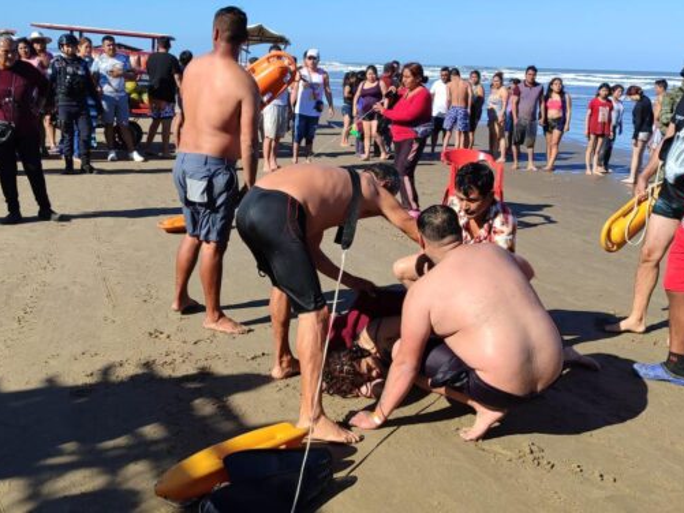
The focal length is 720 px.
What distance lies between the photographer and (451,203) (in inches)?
181

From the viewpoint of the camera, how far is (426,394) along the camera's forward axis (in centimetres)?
405

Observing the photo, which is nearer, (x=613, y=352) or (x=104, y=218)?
(x=613, y=352)

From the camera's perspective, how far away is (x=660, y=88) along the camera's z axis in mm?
12481

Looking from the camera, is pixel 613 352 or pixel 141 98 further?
pixel 141 98

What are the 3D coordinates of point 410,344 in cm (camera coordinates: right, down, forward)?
(32, 41, 336)

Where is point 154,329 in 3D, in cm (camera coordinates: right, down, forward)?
(-124, 49, 471)

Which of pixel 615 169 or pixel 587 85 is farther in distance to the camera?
pixel 587 85

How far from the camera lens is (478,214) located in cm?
419

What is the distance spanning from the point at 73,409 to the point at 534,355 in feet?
7.51

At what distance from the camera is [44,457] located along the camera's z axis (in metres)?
3.14

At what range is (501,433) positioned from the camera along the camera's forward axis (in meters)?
3.66

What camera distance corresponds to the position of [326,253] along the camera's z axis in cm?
667

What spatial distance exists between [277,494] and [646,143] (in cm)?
1142

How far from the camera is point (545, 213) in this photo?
946cm

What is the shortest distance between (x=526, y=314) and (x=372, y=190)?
96 centimetres

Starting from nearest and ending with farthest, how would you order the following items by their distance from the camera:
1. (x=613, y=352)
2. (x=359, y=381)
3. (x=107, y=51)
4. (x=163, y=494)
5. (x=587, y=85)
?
1. (x=163, y=494)
2. (x=359, y=381)
3. (x=613, y=352)
4. (x=107, y=51)
5. (x=587, y=85)

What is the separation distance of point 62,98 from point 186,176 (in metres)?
6.08

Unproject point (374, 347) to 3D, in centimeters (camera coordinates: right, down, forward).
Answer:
(19, 52, 409)

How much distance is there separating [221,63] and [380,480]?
2684 millimetres

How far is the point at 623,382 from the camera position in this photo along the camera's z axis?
4.35 meters

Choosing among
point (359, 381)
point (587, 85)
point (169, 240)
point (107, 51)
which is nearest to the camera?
point (359, 381)

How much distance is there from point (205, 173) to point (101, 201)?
14.3 feet
